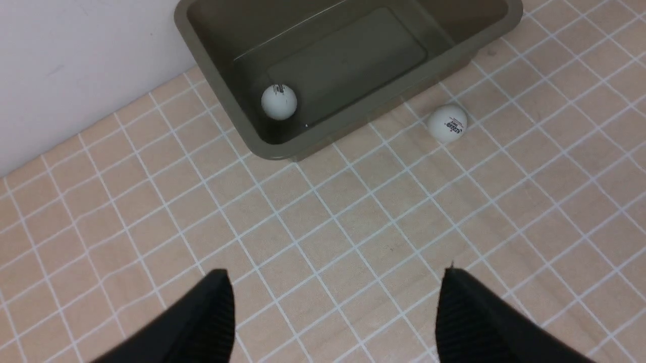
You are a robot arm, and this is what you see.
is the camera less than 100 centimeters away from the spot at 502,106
Yes
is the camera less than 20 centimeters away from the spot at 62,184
No
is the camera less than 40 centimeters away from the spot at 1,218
No
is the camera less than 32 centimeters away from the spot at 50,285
No
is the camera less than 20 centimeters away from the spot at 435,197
No
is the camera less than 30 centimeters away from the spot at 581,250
No
